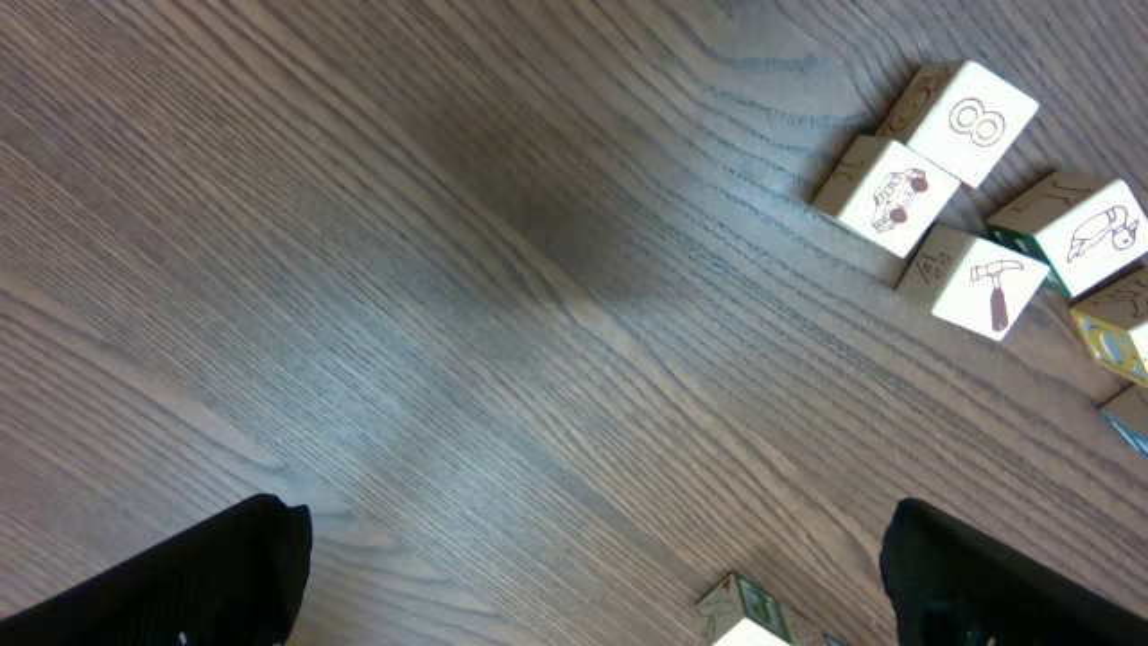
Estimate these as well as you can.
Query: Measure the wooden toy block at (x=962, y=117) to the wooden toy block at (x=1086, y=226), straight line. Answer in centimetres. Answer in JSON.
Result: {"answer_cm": 6.0}
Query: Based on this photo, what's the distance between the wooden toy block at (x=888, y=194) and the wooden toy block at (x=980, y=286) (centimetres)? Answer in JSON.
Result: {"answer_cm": 5.0}
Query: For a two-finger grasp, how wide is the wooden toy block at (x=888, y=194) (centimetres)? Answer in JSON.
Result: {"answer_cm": 3.8}
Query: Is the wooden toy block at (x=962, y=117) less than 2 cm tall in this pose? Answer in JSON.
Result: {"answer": false}
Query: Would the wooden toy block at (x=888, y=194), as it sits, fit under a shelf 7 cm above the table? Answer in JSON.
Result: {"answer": true}
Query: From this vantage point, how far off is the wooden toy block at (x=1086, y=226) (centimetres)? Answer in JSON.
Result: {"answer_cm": 19.6}
